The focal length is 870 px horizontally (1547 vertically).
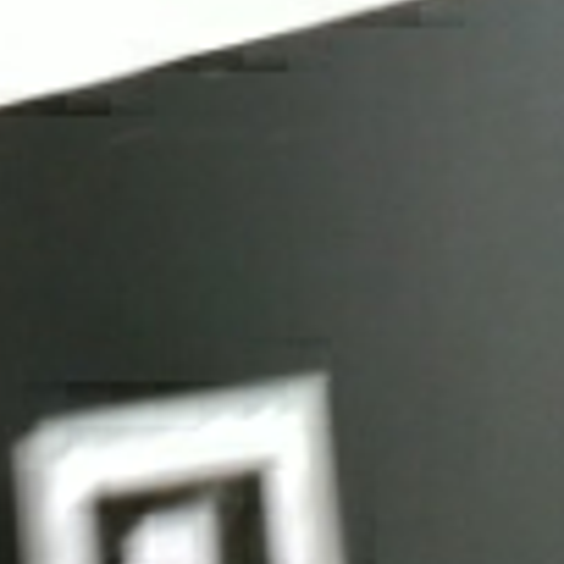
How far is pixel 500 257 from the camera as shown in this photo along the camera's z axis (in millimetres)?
128

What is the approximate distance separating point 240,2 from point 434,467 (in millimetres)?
45

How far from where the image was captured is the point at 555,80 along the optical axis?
13.1 centimetres

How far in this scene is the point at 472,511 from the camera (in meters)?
0.125

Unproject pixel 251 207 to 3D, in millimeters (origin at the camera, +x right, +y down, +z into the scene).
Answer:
(-4, -6, 122)

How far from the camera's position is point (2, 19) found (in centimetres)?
11.7

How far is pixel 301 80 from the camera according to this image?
4.91 inches

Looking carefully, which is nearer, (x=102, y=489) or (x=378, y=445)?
(x=102, y=489)

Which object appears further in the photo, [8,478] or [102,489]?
[8,478]

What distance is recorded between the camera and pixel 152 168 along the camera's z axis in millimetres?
120

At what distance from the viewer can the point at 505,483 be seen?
126 millimetres

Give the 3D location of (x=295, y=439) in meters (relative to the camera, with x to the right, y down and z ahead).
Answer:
(0.001, 0.009, 0.091)

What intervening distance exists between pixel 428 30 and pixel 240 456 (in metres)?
0.055

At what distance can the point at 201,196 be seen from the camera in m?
0.121

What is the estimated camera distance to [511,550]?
0.411 ft

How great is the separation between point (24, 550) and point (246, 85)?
0.154 ft

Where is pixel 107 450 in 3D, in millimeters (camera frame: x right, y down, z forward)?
(-18, 10, 88)

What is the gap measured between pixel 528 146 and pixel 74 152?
64mm

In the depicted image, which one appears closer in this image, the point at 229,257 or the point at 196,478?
the point at 196,478

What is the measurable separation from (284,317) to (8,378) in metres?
0.038

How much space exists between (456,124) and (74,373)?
5.7 centimetres
